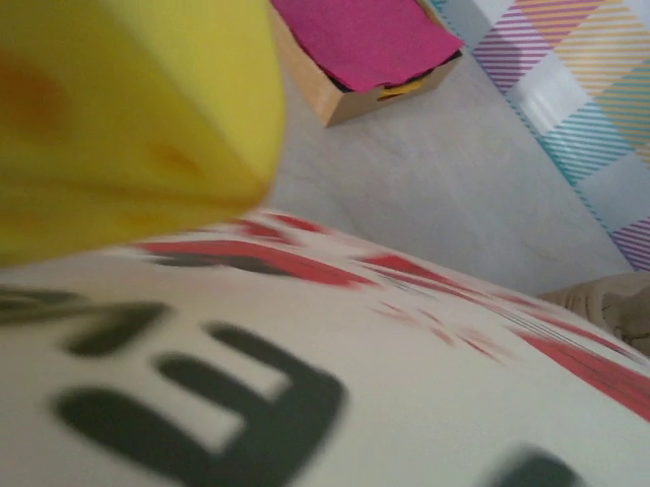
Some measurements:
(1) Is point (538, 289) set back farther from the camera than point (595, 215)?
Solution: Nope
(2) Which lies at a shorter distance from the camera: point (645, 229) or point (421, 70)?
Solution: point (421, 70)
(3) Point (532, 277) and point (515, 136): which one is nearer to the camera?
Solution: point (532, 277)
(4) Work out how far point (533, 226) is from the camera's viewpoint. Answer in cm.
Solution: 52.1
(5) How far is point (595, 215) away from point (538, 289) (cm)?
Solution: 20.2
